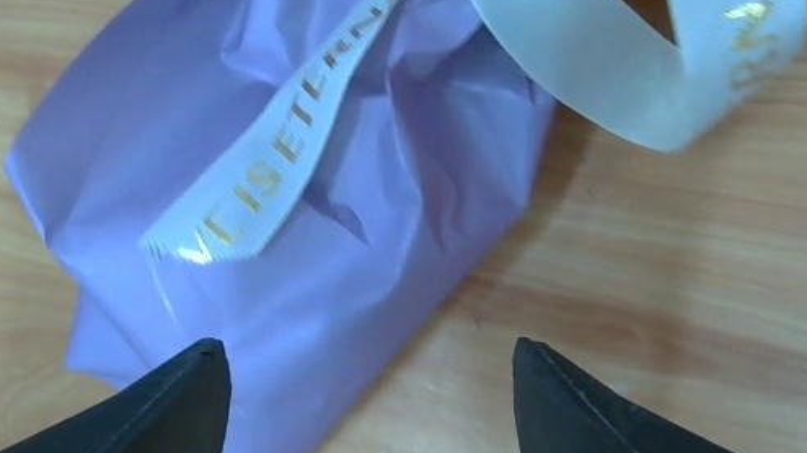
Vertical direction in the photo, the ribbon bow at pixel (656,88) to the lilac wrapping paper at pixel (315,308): down.
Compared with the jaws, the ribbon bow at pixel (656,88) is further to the right in the image.
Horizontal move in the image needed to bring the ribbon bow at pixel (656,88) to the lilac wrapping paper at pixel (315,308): left.
